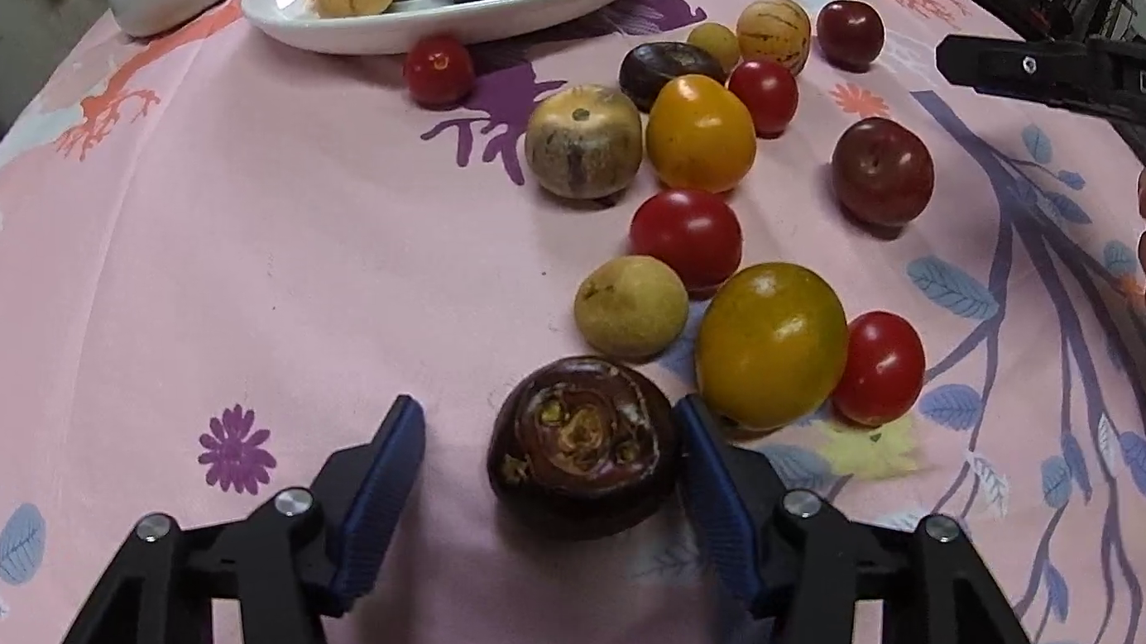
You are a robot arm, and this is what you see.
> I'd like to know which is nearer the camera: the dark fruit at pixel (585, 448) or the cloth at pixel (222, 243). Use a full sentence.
Comparing the dark fruit at pixel (585, 448) with the cloth at pixel (222, 243), the nearer to the camera is the dark fruit.
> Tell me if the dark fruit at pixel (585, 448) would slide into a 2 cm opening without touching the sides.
nope
